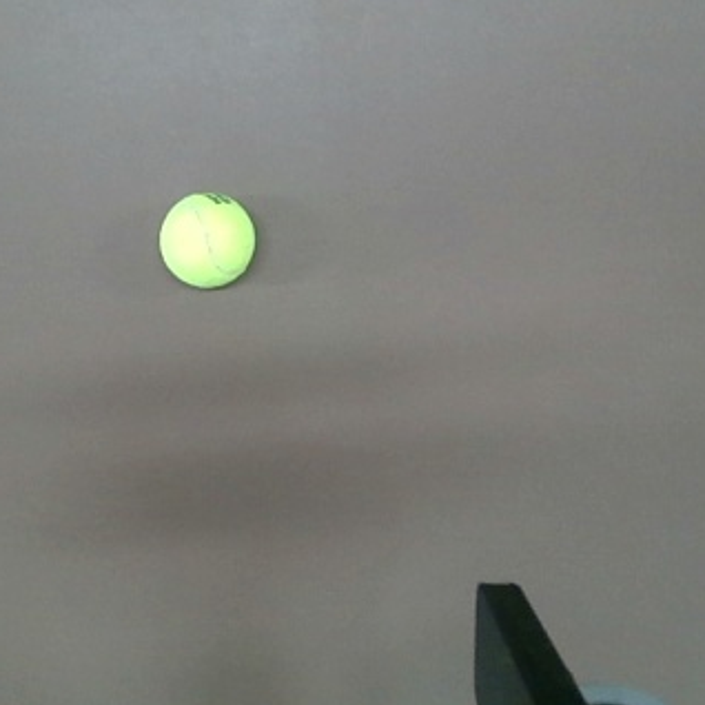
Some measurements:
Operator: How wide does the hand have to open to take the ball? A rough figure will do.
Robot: 7 centimeters
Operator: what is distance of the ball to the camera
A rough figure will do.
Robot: 58 centimeters
